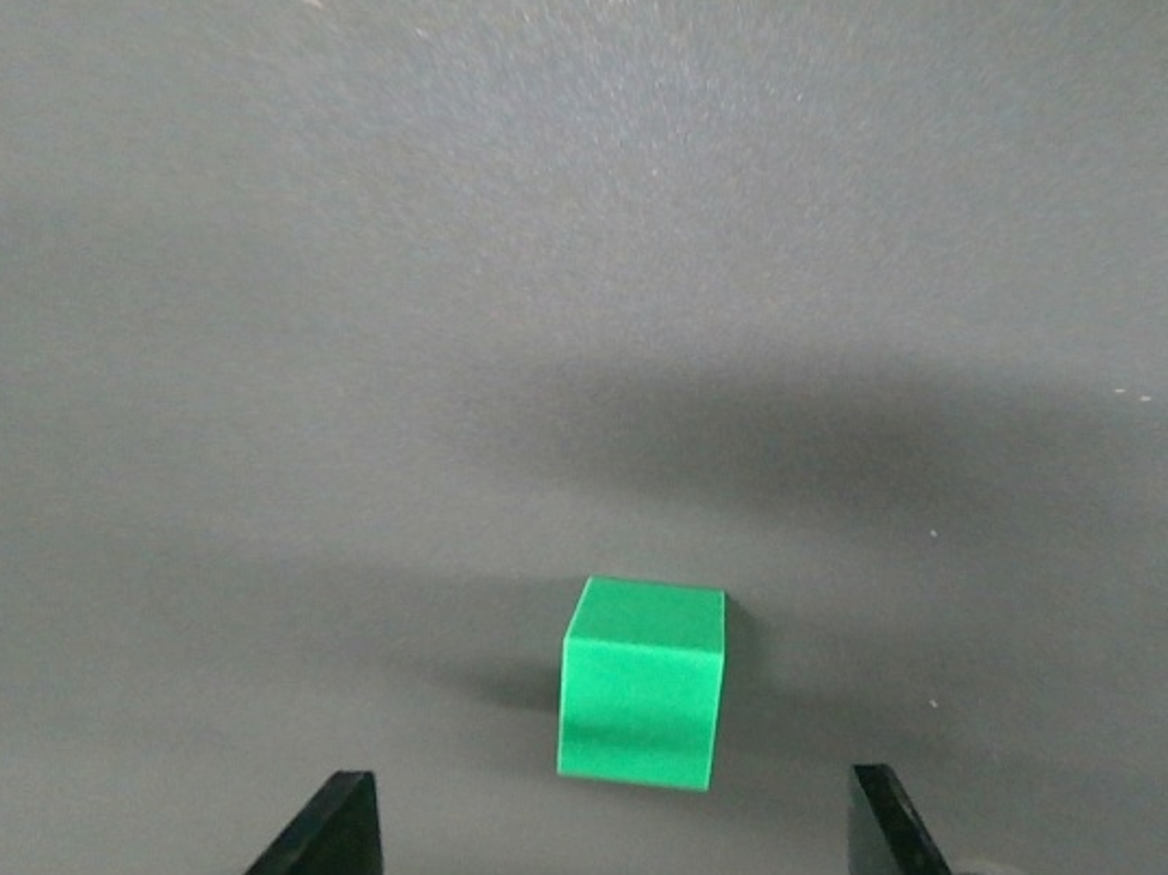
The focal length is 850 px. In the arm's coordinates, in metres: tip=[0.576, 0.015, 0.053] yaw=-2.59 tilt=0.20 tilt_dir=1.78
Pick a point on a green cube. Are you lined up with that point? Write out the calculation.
Green cube: at (647, 645)
Spot straight below the gripper: (631, 757)
Offset right in the picture: about 0.005 m
Offset up in the picture: about 0.027 m
Picture right, in the arm's axes = (cos(yaw), sin(yaw)) = (cos(-2.59), sin(-2.59)) = (-0.852, -0.524)
Picture up, in the arm's axes = (-sin(yaw), cos(yaw)) = (0.524, -0.852)
Move = offset right * picture right + offset up * picture up = 0.005 * (-0.852, -0.524) + 0.027 * (0.524, -0.852) = (0.010, -0.026) m
Target = tip + move = (0.576, 0.015) + (0.010, -0.026) = (0.586, -0.011) m
Distance to move = sqrt(0.010^2 + (-0.026)^2) = 0.028 m
Lined up (within 0.02 m)? 0.028 >= 0.02, so no
